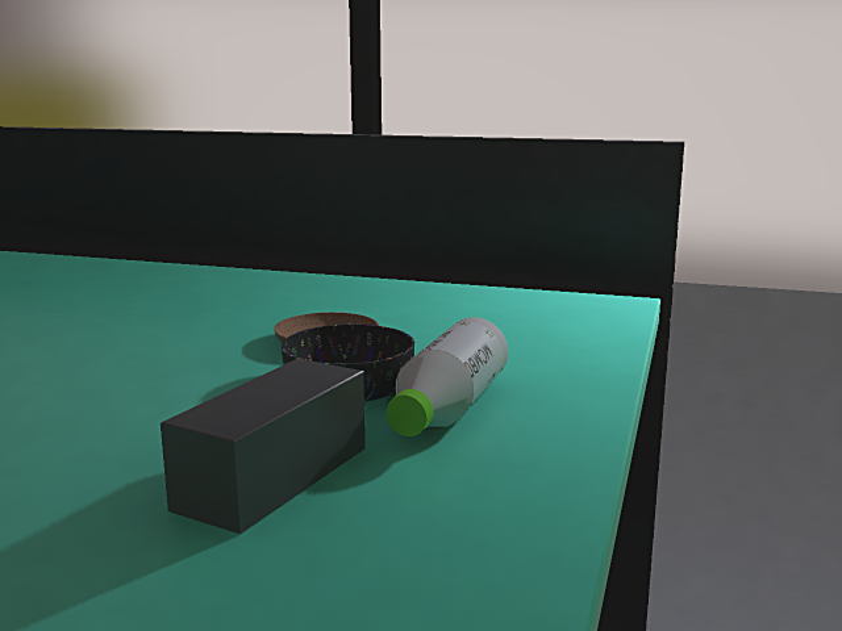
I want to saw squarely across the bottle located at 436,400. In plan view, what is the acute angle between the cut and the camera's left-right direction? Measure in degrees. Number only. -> 21
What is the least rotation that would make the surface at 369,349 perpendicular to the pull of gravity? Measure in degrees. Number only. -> 71
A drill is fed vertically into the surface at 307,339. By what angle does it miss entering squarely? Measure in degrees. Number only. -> 85
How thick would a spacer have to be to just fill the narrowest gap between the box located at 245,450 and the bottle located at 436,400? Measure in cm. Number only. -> 1.5
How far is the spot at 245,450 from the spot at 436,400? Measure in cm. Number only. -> 16.0
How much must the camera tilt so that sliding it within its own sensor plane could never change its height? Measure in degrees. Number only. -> 74
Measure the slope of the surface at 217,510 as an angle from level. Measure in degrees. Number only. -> 90
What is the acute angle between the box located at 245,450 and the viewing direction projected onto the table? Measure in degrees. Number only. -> 29
